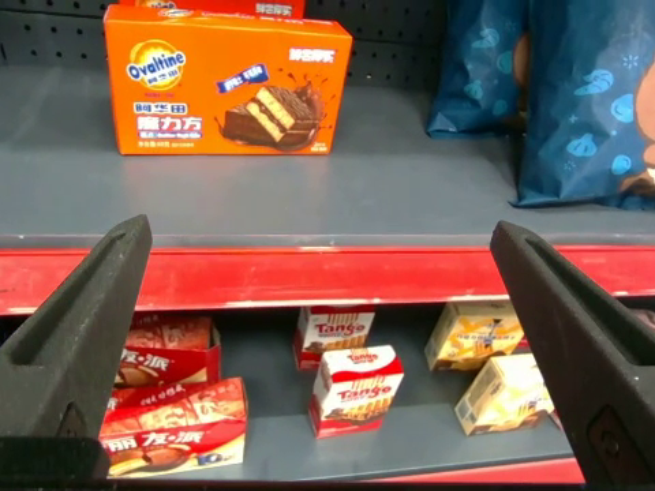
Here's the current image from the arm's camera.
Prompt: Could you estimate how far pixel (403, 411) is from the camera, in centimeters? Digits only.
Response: 65.5

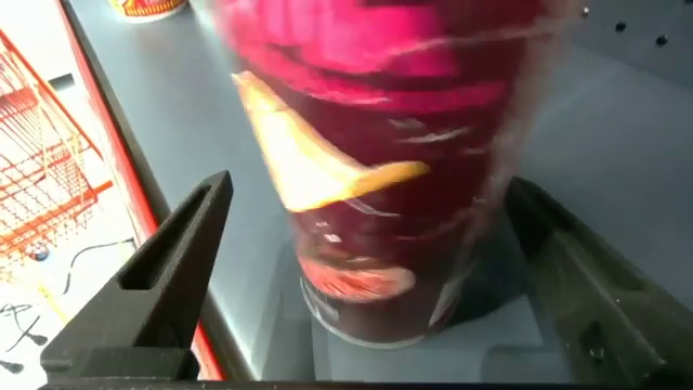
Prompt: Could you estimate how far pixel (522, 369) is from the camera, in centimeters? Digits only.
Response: 13.1

